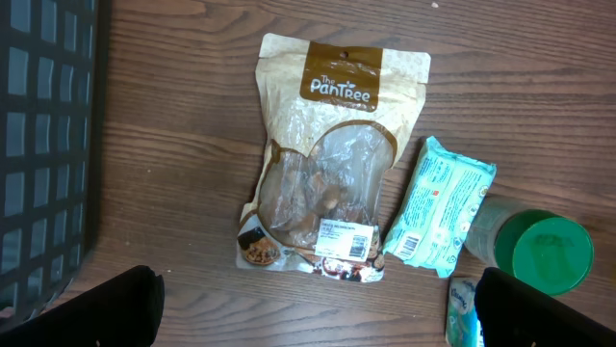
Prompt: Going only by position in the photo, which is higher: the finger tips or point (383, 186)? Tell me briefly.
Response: In the photo, point (383, 186) appears higher than the finger tips.

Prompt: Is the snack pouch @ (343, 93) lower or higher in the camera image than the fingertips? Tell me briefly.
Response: In the camera image, the snack pouch @ (343, 93) appears higher than the fingertips.

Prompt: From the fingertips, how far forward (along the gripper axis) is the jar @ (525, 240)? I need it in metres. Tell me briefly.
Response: Still 0.125 m.

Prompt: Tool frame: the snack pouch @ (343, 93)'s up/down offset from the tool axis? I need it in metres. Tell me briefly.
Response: Target offset 0.015 m up.

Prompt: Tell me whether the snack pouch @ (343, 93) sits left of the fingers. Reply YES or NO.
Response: NO

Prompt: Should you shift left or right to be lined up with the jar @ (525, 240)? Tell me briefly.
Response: Confirmed: right.

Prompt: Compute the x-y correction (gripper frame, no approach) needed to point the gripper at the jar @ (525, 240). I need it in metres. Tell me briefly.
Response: Shift 0.169 m right and 0.081 m down.

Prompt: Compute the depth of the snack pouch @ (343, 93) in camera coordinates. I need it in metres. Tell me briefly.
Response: Roughly 0.278 m.

